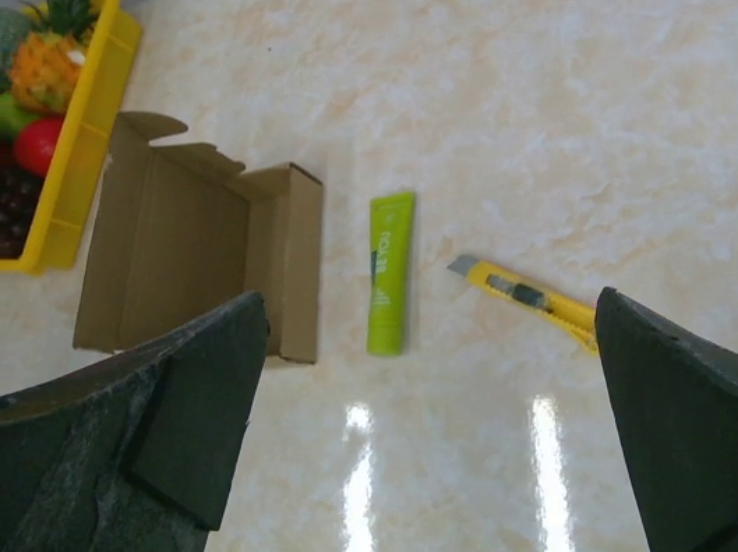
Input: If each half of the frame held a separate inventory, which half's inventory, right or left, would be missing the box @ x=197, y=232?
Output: right
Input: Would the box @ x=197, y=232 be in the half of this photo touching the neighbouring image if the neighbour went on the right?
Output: no
